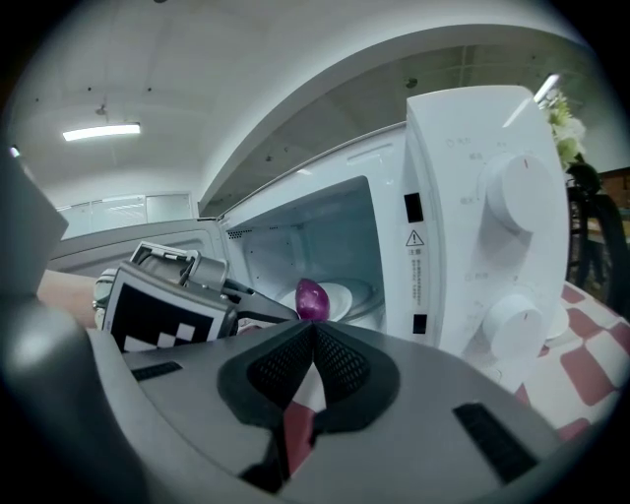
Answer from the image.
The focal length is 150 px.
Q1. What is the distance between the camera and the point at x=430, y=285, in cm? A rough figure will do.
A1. 10cm

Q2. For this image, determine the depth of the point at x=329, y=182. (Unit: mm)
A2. 134mm

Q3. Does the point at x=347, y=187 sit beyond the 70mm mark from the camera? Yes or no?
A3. yes

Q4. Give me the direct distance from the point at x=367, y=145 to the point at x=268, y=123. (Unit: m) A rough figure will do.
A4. 1.70m

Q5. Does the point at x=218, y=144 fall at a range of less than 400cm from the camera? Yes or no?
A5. yes

